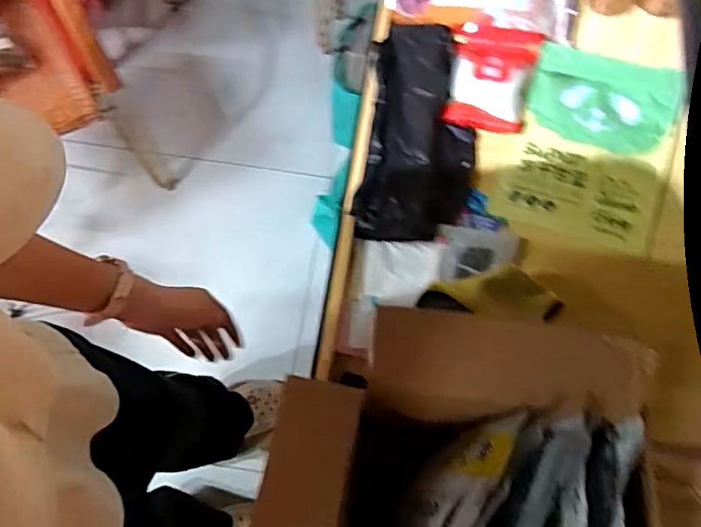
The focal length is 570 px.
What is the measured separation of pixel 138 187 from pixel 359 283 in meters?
0.99

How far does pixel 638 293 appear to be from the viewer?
80.5cm

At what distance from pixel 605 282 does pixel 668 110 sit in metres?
0.31

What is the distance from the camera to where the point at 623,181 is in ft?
2.85

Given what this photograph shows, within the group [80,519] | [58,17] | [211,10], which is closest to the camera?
[80,519]

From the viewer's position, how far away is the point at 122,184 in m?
1.59

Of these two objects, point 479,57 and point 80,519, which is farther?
point 479,57

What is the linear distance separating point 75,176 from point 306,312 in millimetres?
736

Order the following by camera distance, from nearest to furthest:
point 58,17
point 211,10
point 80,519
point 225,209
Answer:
point 80,519 < point 58,17 < point 225,209 < point 211,10

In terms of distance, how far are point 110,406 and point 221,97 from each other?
4.259 ft

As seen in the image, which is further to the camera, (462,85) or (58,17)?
(58,17)

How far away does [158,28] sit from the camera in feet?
5.94

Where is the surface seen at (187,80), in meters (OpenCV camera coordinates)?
(-0.495, -0.555, 1.744)

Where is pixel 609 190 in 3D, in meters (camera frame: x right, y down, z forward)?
(0.390, -0.109, 0.864)

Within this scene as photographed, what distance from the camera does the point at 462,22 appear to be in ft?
3.19

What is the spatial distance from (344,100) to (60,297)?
1.30 metres

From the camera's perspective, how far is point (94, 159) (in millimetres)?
1610

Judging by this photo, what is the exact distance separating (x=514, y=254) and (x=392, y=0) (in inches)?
19.40

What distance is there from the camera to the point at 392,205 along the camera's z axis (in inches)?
33.04

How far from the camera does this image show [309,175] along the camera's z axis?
1.61 metres

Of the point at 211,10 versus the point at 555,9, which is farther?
the point at 211,10

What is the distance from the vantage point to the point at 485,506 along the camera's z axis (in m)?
0.49

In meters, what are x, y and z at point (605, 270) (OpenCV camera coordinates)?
(0.366, 0.010, 0.823)
